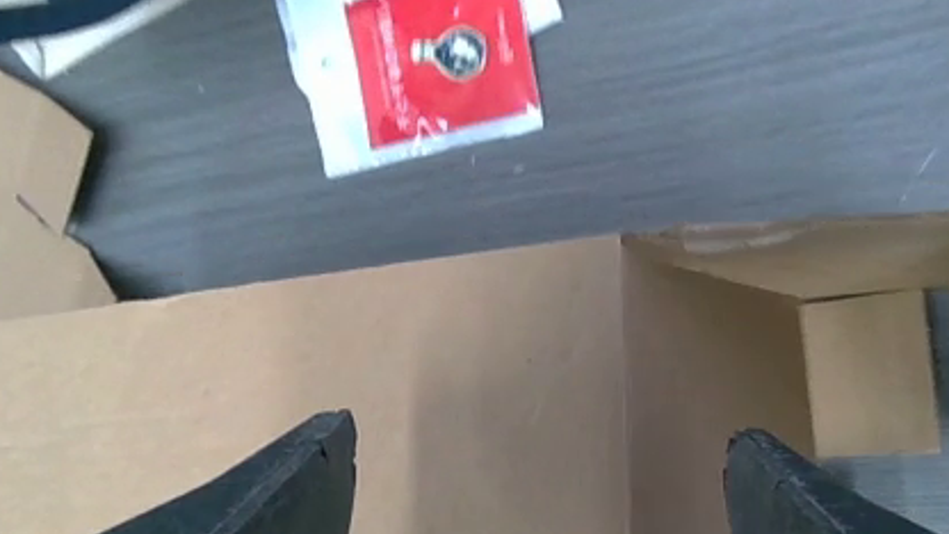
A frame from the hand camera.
the red card at (441, 44) is the destination; in depth from the camera, the cardboard at (553, 398) goes farther
Vertical direction in the photo, the red card at (441, 44) to the cardboard at (553, 398): down.
